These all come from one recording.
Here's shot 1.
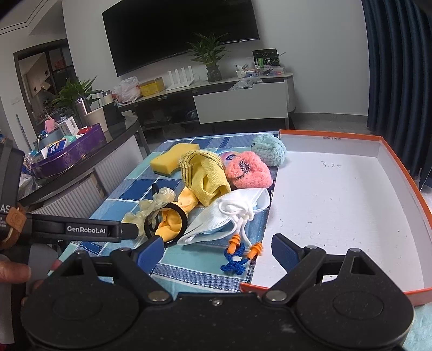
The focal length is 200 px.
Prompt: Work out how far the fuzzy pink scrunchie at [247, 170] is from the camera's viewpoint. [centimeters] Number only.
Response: 28.7

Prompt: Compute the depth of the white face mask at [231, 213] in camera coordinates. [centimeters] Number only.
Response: 22.1

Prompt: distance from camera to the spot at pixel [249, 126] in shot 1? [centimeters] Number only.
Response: 146.9

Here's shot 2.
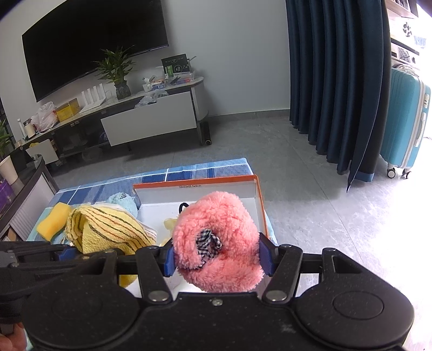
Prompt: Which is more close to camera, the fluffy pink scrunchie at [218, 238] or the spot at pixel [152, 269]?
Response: spot at pixel [152, 269]

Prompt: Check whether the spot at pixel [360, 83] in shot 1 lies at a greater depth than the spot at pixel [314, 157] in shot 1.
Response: yes

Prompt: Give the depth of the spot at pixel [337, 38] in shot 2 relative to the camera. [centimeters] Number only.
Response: 62.0

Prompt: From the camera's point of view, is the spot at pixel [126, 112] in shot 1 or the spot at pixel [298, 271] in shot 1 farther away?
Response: spot at pixel [126, 112] in shot 1

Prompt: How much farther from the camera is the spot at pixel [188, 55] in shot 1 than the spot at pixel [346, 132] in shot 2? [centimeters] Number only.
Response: 56.8

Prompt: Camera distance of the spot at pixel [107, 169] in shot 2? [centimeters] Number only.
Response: 130.5

